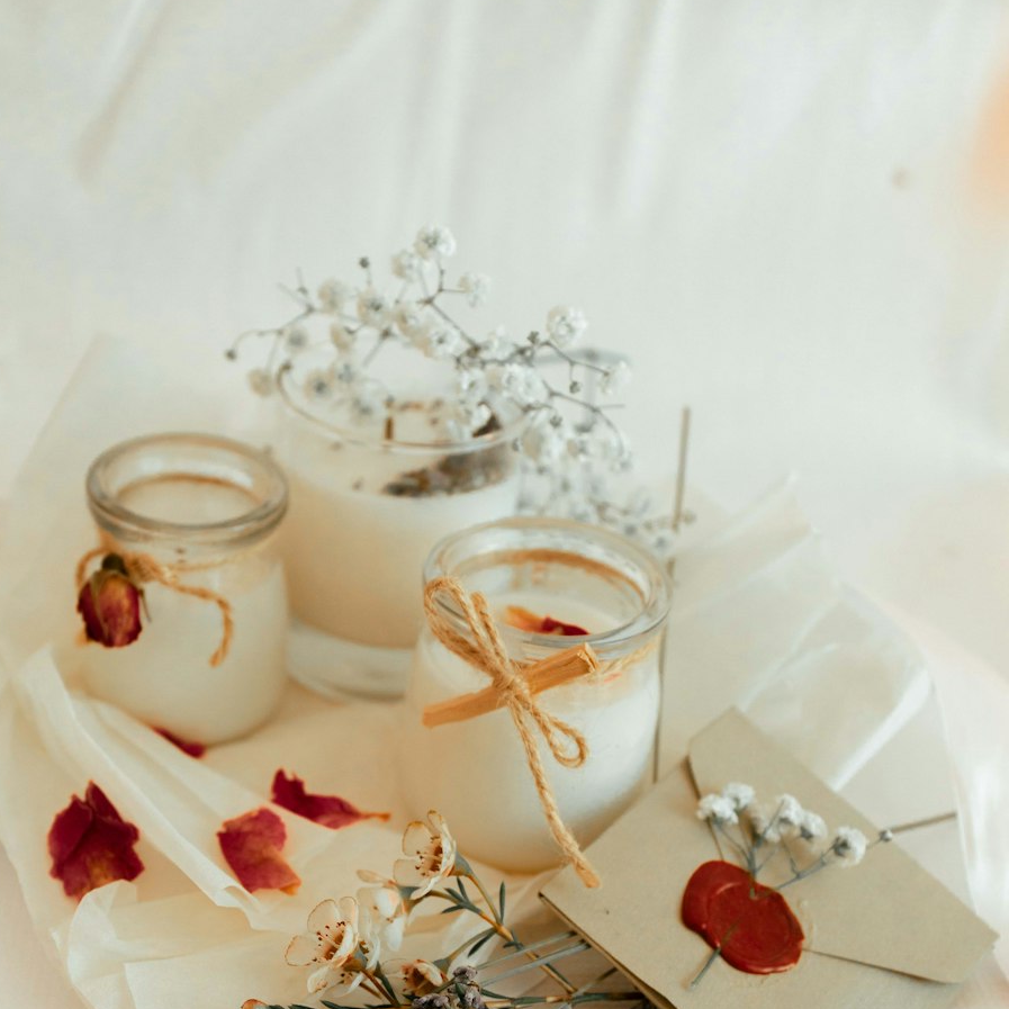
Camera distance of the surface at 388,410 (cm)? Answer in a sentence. The camera sees the surface at 388,410 at a depth of 61.0 centimetres.
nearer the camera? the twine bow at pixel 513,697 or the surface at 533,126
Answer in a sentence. Between the twine bow at pixel 513,697 and the surface at 533,126, the one closer to the camera is the twine bow at pixel 513,697.
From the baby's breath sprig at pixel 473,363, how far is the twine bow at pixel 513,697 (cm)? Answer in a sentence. The distance of the baby's breath sprig at pixel 473,363 from the twine bow at pixel 513,697 is about 12.0 centimetres.
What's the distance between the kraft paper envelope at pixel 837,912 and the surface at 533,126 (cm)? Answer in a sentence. The actual distance between the kraft paper envelope at pixel 837,912 and the surface at 533,126 is close to 33.2 centimetres.
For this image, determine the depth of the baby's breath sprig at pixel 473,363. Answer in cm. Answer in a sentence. The distance between the lens and the baby's breath sprig at pixel 473,363 is 57.3 centimetres.
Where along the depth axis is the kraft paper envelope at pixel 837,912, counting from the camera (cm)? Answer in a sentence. The camera depth at the kraft paper envelope at pixel 837,912 is 51.9 centimetres.
